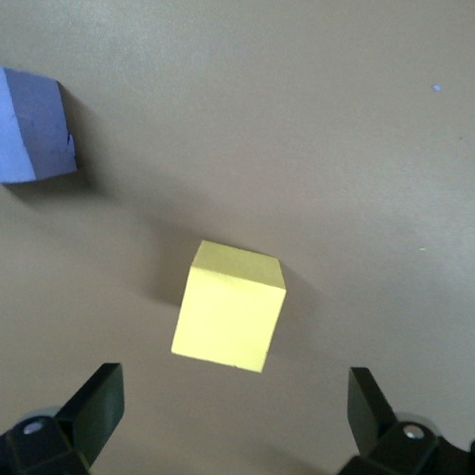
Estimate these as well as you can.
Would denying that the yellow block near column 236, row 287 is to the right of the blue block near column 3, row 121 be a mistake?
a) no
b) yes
b) yes

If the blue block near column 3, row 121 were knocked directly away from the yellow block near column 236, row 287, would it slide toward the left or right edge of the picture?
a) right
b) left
b) left

